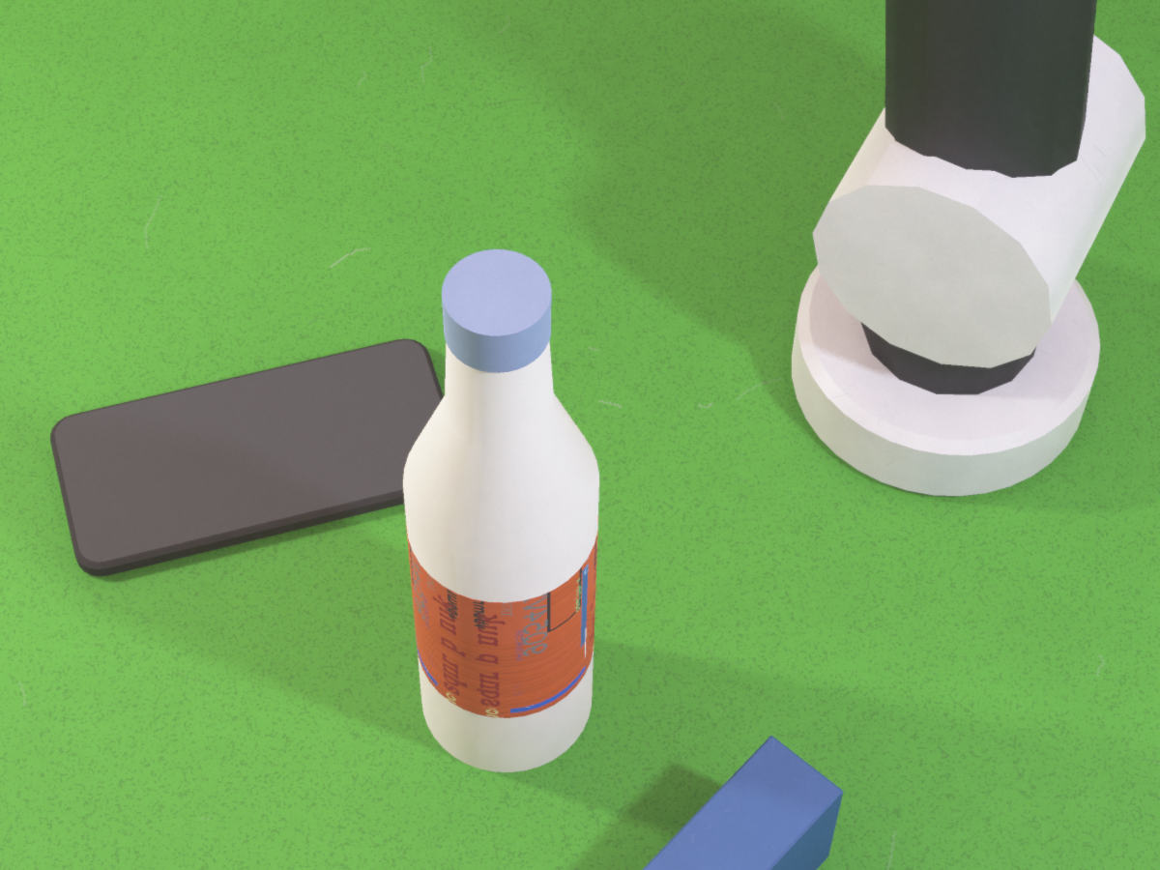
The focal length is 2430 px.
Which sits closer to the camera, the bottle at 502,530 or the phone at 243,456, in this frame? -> The bottle.
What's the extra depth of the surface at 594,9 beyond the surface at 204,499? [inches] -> Approx. 6.1 inches.
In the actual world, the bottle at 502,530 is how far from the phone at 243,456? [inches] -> Approx. 8.3 inches.
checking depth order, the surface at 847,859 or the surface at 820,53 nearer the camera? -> The surface at 847,859.
